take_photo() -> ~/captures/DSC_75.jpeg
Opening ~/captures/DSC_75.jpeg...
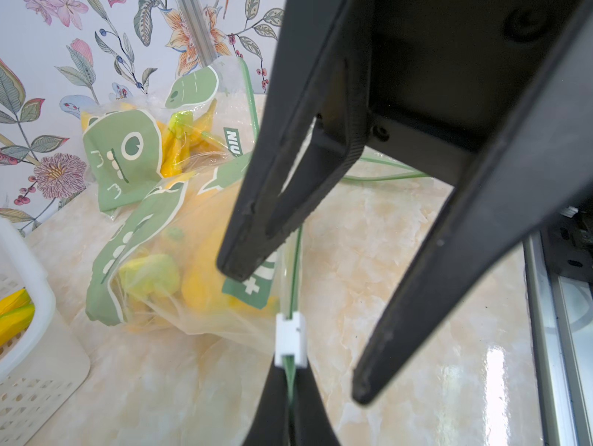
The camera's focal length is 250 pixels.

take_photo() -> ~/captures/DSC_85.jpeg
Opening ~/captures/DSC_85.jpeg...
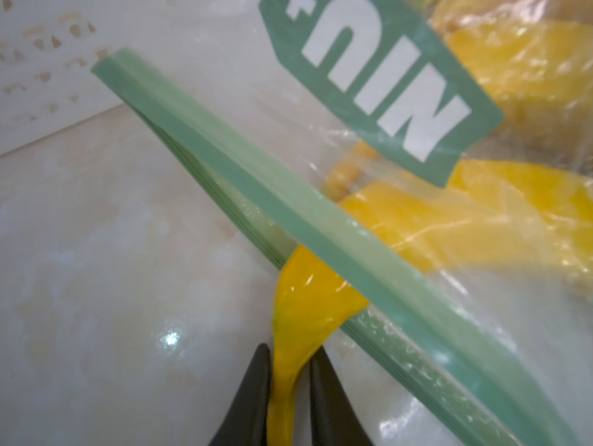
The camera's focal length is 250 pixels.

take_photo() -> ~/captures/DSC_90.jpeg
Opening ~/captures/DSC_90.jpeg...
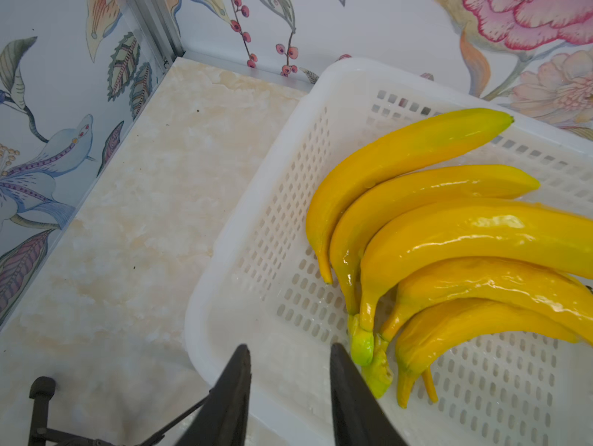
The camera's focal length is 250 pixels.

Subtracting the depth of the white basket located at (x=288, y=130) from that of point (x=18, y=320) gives 0.048 metres.
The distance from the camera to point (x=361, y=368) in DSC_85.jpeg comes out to 0.099 metres.
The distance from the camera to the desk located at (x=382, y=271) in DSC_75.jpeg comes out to 0.282 metres.
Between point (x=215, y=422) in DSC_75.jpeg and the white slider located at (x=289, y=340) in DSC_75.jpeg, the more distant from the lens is point (x=215, y=422) in DSC_75.jpeg.
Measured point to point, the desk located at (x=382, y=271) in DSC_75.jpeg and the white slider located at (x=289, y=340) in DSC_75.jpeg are 0.217 metres apart.
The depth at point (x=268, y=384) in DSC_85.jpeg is 0.084 metres.
